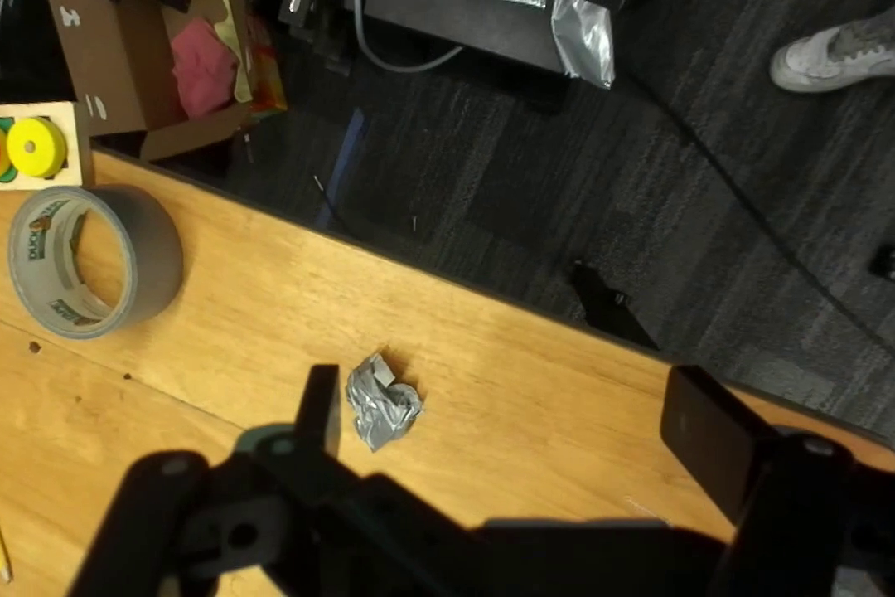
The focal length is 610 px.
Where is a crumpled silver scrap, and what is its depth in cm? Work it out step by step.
Position in the image: (382, 405)
Edges: (349, 374), (405, 432)
Size in the image = sqrt((405 - 349)^2 + (432 - 374)^2) = 81 px
Actual size ≈ 4.9 cm
Depth = focal length * actual size / size in the image = 610 * 4.9 / 81 = 36.9 cm
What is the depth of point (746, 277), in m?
1.165
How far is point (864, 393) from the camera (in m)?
1.147
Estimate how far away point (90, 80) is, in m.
1.341
